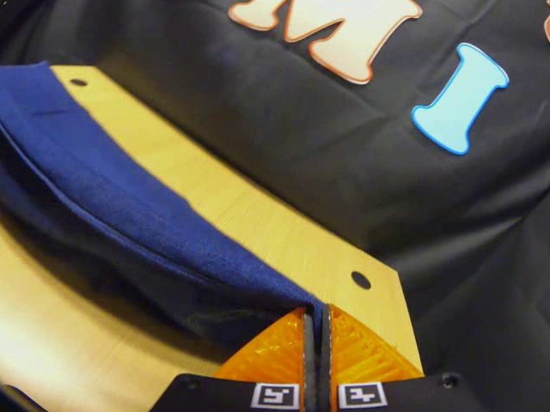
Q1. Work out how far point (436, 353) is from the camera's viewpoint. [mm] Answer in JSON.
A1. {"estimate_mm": 628}

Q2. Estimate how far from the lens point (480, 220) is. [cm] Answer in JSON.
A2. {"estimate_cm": 60.2}

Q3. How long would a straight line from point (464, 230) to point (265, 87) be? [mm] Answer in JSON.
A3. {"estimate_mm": 662}

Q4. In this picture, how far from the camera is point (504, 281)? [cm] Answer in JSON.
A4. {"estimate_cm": 55.9}

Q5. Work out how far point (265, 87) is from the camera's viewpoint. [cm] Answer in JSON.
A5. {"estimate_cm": 53.6}

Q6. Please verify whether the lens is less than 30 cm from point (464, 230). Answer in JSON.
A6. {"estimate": false}

